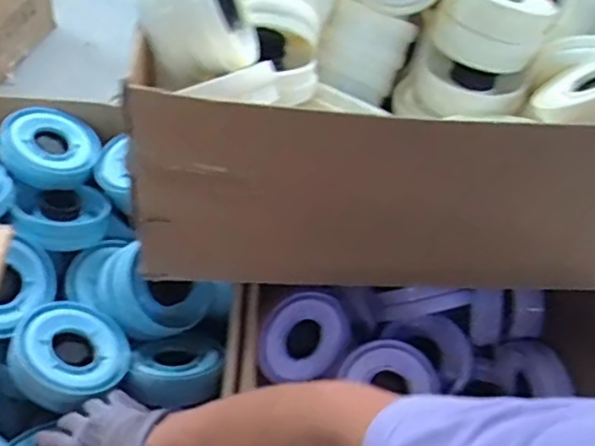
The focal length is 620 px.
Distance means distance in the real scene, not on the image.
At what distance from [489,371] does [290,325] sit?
1.048 ft

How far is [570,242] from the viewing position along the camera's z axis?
0.671m

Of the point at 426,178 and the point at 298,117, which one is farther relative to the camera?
the point at 426,178

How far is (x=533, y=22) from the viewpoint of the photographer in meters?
0.757

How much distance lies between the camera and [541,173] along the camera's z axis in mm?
593

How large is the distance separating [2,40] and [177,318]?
1.008m

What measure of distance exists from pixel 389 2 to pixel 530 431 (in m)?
0.612

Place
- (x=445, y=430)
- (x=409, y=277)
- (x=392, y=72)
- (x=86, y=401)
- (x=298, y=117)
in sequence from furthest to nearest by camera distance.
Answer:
(x=392, y=72) → (x=409, y=277) → (x=86, y=401) → (x=298, y=117) → (x=445, y=430)

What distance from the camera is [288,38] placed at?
721 mm

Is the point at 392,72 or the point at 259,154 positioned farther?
the point at 392,72

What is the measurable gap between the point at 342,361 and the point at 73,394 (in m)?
0.341

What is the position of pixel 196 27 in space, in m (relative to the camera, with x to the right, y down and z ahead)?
(-0.096, -0.184, 0.579)

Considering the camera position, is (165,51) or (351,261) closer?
(165,51)

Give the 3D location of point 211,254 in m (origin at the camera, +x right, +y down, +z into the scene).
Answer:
(-0.095, 0.035, 0.670)

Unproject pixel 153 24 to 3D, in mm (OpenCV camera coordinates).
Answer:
(-139, -190, 586)

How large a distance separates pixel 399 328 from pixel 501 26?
426 millimetres

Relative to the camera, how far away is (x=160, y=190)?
0.598m

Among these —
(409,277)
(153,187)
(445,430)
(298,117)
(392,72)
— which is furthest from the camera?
(392,72)

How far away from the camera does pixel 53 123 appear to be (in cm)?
88.1

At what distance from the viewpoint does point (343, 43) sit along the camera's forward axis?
2.593 ft

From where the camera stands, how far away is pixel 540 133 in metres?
0.555

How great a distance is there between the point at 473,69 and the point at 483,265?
0.835ft

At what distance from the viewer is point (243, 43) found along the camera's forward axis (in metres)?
0.659
